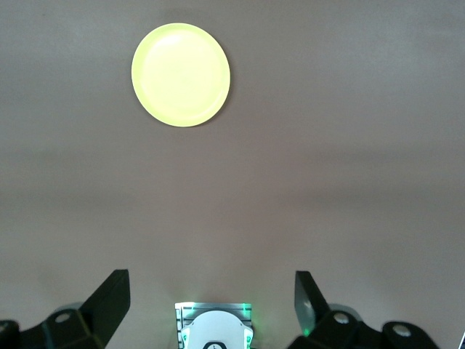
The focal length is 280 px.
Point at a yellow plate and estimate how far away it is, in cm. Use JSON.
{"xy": [182, 75], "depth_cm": 53.9}
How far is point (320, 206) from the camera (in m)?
0.63
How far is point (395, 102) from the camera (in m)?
0.56
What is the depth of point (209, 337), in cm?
64.7
